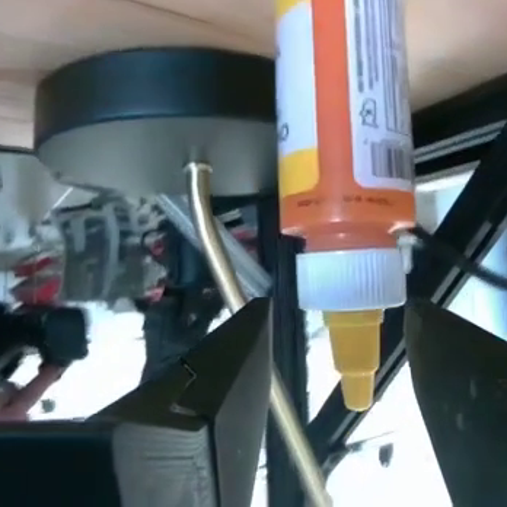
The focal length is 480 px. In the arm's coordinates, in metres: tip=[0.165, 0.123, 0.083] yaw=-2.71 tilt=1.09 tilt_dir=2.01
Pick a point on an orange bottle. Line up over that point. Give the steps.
Orange bottle: at (343, 83)
Going straight down, the gripper lands at: (344, 188)
Offset right in the image ≈ 0.001 m
Offset up in the image ≈ 0.000 m
Image right, in the arm's axes = (cos(yaw), sin(yaw)) = (cos(-2.71), sin(-2.71)) = (-0.908, -0.418)
Image up, in the arm's axes = (-sin(yaw), cos(yaw)) = (0.418, -0.908)
Move = offset right · image right + offset up · image up = 0.001 · (-0.908, -0.418) + 0.000 · (0.418, -0.908) = (-0.001, 0.000) m
New position = tip + move = (0.165, 0.123) + (-0.001, 0.000) = (0.164, 0.123) m
Distance to move = √((-0.001)² + 0.000²) = 0.001 m
Already lined up (within 0.02 m)? 0.001 < 0.02, so yes
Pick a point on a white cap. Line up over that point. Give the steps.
White cap: at (350, 280)
Going straight down, the gripper lands at: (344, 188)
Offset right in the image ≈ 0.001 m
Offset up in the image ≈ -0.005 m
Image right, in the arm's axes = (cos(yaw), sin(yaw)) = (cos(-2.71), sin(-2.71)) = (-0.908, -0.418)
Image up, in the arm's axes = (-sin(yaw), cos(yaw)) = (0.418, -0.908)
Move = offset right · image right + offset up · image up = 0.001 · (-0.908, -0.418) + (-0.005) · (0.418, -0.908) = (-0.003, 0.004) m
New position = tip + move = (0.165, 0.123) + (-0.003, 0.004) = (0.162, 0.127) m
Distance to move = √((-0.003)² + 0.004²) = 0.005 m
Already lined up (within 0.02 m)? 0.005 < 0.02, so yes
